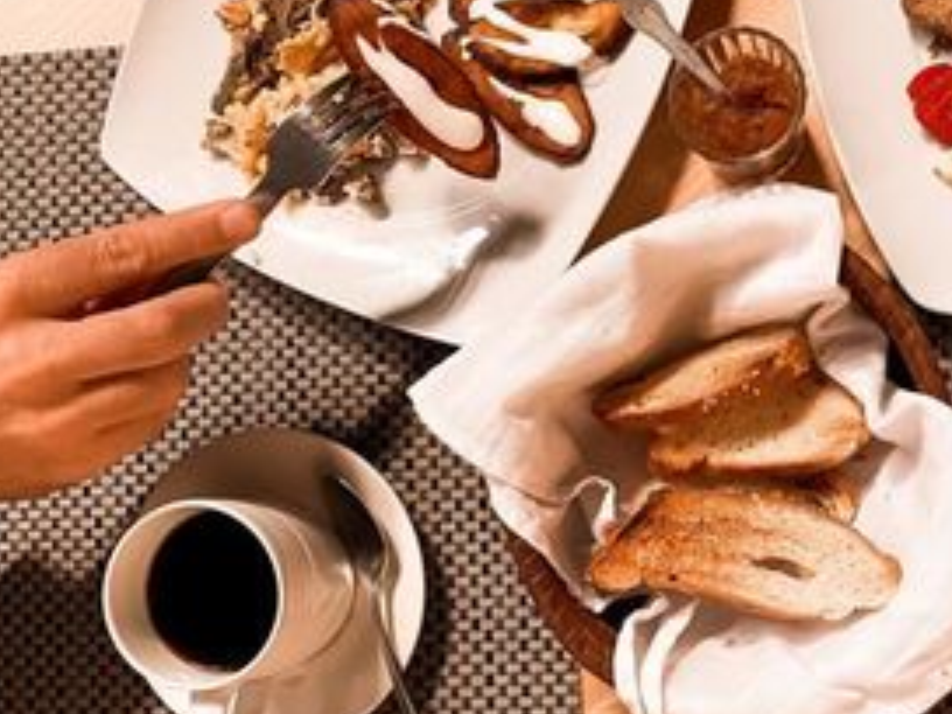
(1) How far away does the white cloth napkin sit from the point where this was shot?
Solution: 1044 mm
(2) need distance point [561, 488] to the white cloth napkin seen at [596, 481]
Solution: 16 mm
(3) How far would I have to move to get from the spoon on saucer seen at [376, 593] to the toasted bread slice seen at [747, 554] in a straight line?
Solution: 169 mm
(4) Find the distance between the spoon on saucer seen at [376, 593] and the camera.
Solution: 1085 mm
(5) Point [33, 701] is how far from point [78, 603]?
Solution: 46 mm
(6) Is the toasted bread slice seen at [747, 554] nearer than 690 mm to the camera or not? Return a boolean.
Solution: false
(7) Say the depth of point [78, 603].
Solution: 1126 mm
